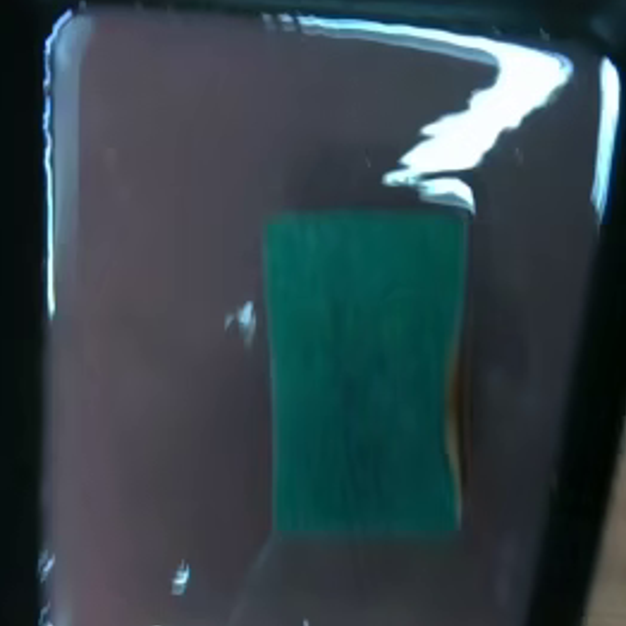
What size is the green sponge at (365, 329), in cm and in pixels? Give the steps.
Real span ≈ 9.7 cm
Endpoints: (365, 211), (365, 534)
Span in the image = 534 - 211 = 323 px
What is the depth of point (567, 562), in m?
0.239
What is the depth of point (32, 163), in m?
0.236
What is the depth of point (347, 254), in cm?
20.9
